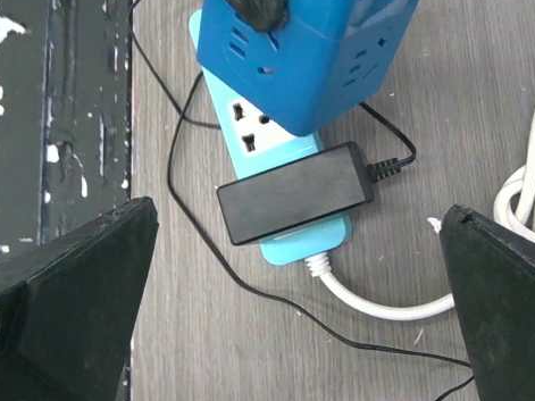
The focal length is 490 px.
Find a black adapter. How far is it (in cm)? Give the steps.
Pixel: (300, 193)
Endpoints: (223, 219), (372, 168)
Apparent size = sqrt((372 - 223)**2 + (219 - 168)**2) = 157 px
True size ~ 7.3 cm
Depth = focal length * true size / apparent size = 490 * 7.3 / 157 = 22.8 cm
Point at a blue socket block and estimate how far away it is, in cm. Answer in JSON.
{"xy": [303, 69], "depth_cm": 16.2}
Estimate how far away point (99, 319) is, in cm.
11.0
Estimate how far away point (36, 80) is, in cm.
33.9
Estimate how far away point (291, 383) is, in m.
0.286
